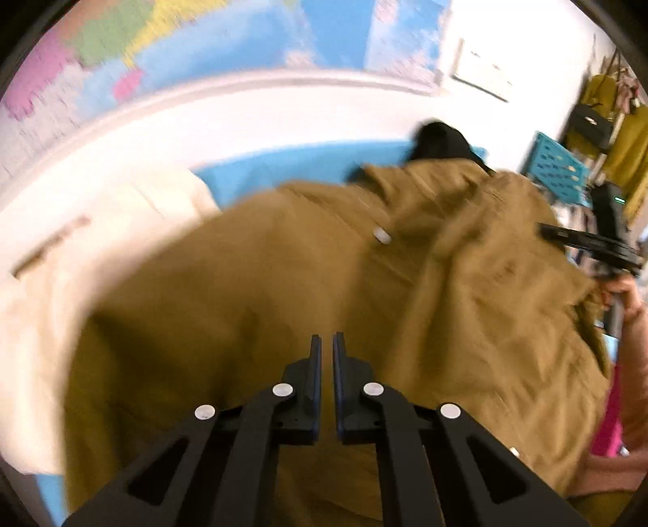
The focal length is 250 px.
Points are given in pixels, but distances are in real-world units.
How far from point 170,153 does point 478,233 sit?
0.360 metres

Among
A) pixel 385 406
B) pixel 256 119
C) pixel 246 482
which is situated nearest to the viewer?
pixel 246 482

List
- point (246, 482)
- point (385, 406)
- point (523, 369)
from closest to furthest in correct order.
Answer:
1. point (246, 482)
2. point (385, 406)
3. point (523, 369)

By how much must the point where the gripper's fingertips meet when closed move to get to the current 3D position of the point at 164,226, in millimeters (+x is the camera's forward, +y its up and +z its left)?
(45, 75, 133)

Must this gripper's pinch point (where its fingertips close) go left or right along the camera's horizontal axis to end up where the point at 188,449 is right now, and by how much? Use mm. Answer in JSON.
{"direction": "left", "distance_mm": 36}

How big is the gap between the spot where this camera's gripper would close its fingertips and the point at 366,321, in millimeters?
72

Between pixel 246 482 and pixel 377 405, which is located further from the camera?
pixel 377 405

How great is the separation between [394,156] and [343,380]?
0.377 metres

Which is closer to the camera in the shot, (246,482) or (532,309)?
(246,482)

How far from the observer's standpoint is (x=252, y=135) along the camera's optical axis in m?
0.264

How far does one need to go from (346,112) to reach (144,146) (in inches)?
10.30

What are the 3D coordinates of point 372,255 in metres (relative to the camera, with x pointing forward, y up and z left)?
(0.243, 0.019, -0.048)

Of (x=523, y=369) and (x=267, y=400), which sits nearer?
(x=267, y=400)

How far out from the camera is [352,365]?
93 millimetres

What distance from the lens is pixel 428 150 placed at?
0.330 meters

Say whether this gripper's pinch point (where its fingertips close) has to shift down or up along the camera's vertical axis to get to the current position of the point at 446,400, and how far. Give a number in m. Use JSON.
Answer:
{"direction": "down", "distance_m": 0.058}

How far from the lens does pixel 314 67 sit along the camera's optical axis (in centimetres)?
21.8

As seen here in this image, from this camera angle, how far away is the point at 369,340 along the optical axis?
0.184 meters

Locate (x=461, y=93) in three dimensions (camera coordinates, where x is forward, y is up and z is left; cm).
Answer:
(31.1, 33.1, -25.1)

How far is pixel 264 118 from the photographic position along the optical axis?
25.1cm

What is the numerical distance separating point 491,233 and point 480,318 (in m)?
0.103

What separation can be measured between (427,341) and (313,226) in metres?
0.147

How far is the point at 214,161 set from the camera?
267 millimetres

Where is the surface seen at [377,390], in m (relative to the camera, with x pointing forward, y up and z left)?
(0.075, -0.038, -0.017)

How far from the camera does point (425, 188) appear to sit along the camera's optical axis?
287mm

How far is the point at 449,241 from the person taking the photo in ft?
0.739

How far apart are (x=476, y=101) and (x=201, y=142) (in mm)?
493
